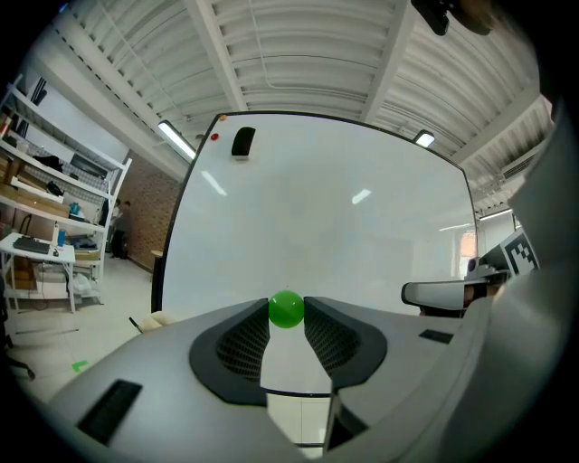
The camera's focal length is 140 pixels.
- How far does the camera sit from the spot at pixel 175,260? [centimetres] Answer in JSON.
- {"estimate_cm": 32.1}
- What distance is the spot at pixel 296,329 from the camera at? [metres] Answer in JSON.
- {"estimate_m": 0.281}
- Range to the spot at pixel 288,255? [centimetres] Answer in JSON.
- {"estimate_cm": 31.6}
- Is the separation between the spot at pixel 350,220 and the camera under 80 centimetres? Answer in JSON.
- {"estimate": true}
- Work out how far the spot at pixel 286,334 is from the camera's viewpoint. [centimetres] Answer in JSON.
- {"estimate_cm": 28.0}
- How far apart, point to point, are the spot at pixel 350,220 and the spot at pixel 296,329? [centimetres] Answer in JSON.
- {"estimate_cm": 30.0}
